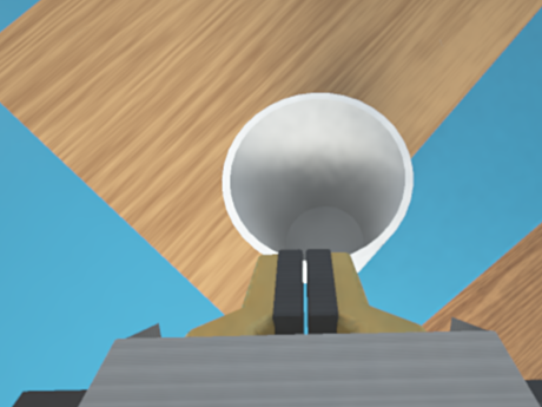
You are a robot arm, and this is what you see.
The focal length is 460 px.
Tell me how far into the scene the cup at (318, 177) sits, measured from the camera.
26.2cm
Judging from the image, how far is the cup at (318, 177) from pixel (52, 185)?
19.5cm
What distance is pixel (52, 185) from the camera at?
33.6cm
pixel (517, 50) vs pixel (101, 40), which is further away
pixel (101, 40)
